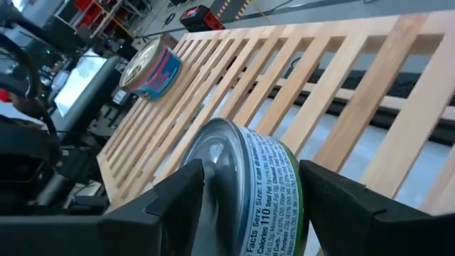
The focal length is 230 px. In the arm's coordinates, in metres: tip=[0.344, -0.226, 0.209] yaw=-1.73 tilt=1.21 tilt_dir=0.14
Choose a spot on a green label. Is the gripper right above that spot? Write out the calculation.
Green label: pixel (266, 192)
Spot straight below the gripper: (253, 168)
Error right in the picture ≈ 0.011 m
Error up in the picture ≈ -0.020 m
Picture right, in the arm's axes = (cos(yaw), sin(yaw)) = (cos(-1.73), sin(-1.73)) = (-0.159, -0.987)
Picture up, in the arm's axes = (-sin(yaw), cos(yaw)) = (0.987, -0.159)
Move = error right · picture right + error up · picture up = 0.011 · (-0.159, -0.987) + (-0.020) · (0.987, -0.159) = (-0.021, -0.008) m
Target = tip + move = (0.344, -0.226) + (-0.021, -0.008) = (0.323, -0.234) m
Length of the move = √((-0.021)² + (-0.008)²) = 0.022 m
Lined up (within 0.02 m)? 0.022 ≥ 0.02, so no
